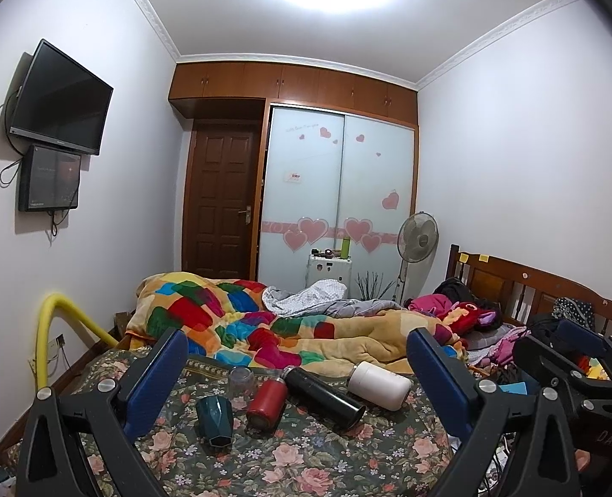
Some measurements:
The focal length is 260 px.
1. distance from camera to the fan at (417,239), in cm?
Around 197.9 centimetres
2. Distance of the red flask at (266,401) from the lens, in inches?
Around 17.5 inches
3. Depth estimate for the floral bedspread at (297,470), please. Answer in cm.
Around 32.9 centimetres
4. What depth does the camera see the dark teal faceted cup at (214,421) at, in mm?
Around 368 millimetres
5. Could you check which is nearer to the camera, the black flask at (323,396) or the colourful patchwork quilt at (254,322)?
The black flask
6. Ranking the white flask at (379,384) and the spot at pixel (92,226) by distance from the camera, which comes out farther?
The spot at pixel (92,226)
